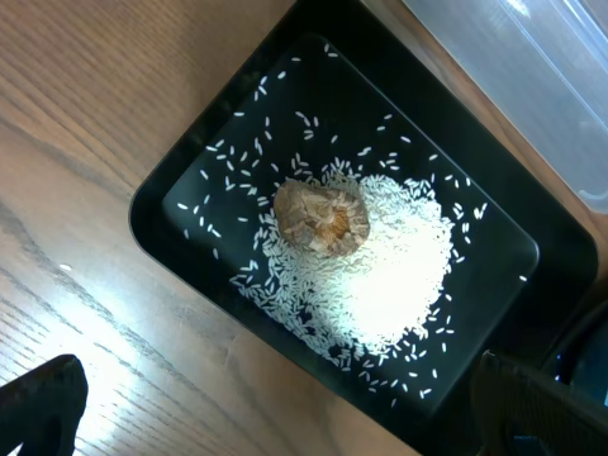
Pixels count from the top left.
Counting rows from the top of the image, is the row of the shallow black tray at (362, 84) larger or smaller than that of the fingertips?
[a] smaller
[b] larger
[a] smaller
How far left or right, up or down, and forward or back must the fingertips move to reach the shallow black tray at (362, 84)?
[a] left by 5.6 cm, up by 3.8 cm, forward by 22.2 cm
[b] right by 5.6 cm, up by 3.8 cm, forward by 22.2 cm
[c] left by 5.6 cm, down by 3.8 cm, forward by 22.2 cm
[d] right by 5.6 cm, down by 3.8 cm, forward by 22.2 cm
[b] right by 5.6 cm, up by 3.8 cm, forward by 22.2 cm
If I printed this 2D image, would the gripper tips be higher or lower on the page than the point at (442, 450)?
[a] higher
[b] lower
[a] higher
